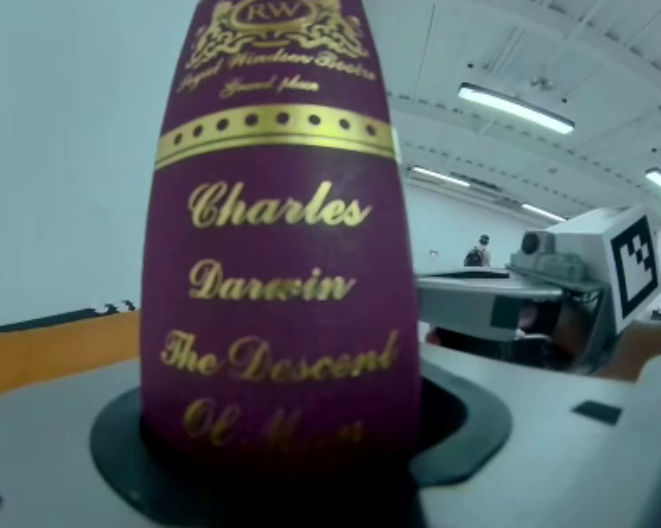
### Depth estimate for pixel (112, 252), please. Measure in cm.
59.7 centimeters

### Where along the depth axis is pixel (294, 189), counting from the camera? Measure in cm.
5.8 centimeters

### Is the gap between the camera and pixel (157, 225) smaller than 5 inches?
yes

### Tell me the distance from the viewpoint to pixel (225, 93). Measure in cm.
5.6 centimeters

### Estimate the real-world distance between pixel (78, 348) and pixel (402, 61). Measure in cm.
313.2 centimeters

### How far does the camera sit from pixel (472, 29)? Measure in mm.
1387 millimeters

